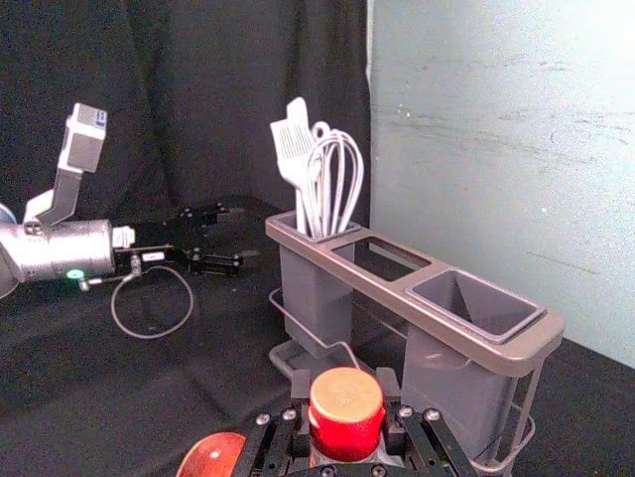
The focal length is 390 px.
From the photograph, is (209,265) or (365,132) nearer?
(209,265)

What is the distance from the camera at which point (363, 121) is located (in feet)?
3.055

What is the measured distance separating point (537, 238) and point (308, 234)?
0.575 meters

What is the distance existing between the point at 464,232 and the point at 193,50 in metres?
0.674

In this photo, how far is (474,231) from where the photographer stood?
0.834 metres

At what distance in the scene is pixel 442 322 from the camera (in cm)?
21.2

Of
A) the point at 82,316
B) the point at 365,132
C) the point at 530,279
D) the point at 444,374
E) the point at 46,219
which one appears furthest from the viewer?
the point at 365,132

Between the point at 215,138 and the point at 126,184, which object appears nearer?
the point at 126,184

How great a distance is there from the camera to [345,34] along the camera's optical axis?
85.6 centimetres

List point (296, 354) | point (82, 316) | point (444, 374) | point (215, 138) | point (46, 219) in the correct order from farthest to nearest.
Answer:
point (215, 138) → point (82, 316) → point (296, 354) → point (46, 219) → point (444, 374)

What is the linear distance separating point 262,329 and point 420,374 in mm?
251

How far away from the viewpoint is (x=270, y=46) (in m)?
0.827

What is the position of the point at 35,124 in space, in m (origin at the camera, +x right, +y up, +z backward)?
(-0.479, 0.195, -0.658)

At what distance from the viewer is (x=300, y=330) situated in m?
0.366

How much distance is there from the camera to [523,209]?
0.741 m

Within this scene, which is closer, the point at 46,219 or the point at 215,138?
the point at 46,219

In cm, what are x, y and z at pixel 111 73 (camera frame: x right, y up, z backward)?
(-36.4, 29.5, -68.6)

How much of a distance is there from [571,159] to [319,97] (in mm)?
532

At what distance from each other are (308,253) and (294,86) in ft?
2.255

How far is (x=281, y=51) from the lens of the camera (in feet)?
2.755

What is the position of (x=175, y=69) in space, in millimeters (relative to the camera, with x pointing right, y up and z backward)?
(-277, 332, -758)

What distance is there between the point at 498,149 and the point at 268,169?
509 millimetres

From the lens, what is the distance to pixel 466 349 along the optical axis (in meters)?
0.203
